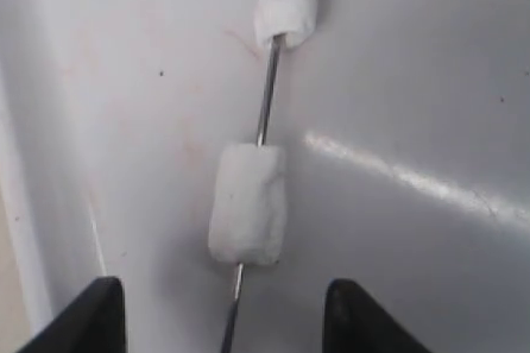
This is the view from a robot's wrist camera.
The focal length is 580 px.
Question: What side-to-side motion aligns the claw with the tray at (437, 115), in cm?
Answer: right 5.2 cm

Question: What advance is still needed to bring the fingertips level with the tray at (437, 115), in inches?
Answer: 1.6 in

